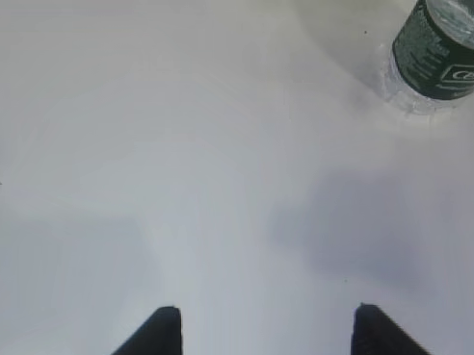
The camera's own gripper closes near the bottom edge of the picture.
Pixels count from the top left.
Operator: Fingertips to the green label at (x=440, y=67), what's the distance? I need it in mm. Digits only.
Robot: 209
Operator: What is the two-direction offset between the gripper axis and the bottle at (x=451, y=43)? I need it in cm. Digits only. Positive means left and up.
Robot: [-9.7, 6.7]
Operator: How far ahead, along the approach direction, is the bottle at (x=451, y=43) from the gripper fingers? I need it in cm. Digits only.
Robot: 16.2
